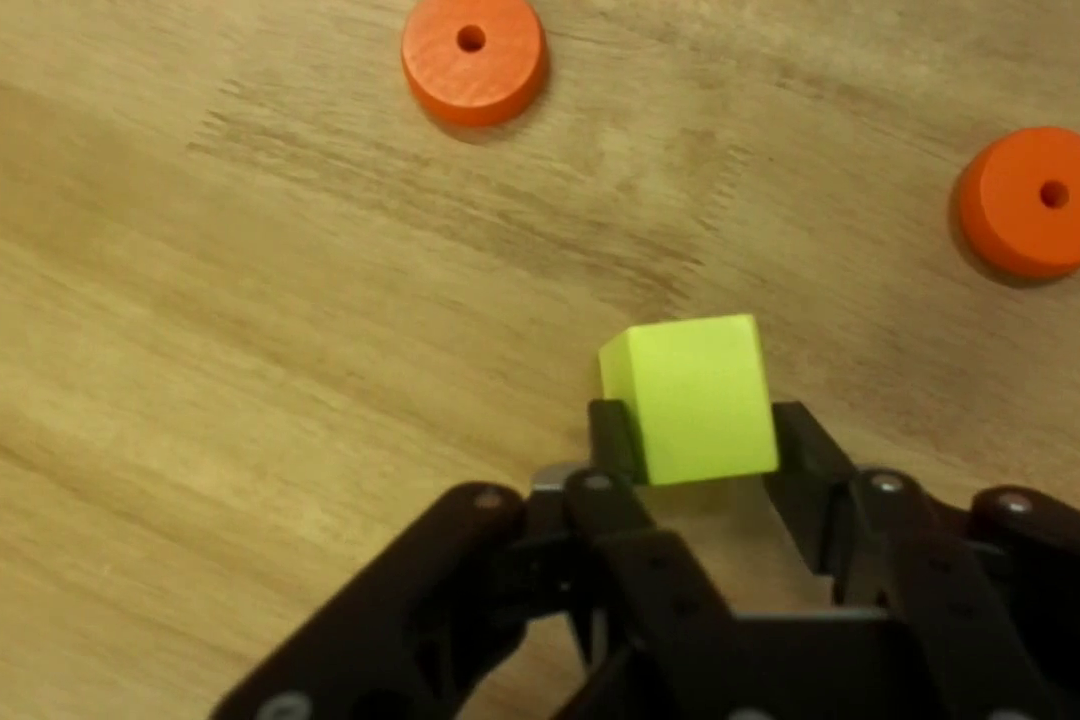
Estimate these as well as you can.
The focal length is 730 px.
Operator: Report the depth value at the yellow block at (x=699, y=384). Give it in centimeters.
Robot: 15.4 centimeters.
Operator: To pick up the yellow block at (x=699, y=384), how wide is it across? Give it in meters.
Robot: 0.030 meters.
